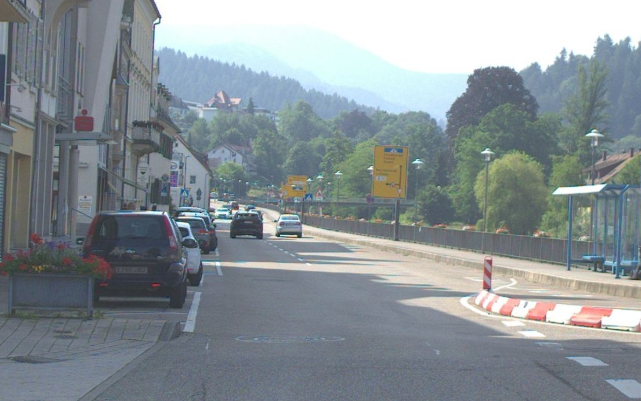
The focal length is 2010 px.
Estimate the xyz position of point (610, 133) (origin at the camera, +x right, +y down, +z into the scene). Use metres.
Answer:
(9.11, -2.08, 63.59)

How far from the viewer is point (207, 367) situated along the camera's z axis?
17709mm

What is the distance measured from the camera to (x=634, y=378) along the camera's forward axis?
1681cm

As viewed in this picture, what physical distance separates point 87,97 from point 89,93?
1.65m

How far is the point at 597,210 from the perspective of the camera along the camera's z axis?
62.1 meters

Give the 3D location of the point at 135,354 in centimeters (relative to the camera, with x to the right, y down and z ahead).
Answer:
(-178, 147, 1930)

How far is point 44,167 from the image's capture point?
49219 millimetres

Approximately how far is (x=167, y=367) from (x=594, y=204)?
4519 centimetres

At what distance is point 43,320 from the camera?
21754 millimetres

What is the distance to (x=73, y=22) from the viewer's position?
54.1 metres

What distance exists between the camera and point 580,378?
16.8 meters

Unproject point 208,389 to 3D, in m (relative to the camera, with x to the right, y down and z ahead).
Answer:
(-0.86, 1.46, 15.59)

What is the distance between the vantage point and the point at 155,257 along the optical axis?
3103 centimetres

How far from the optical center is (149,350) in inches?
770
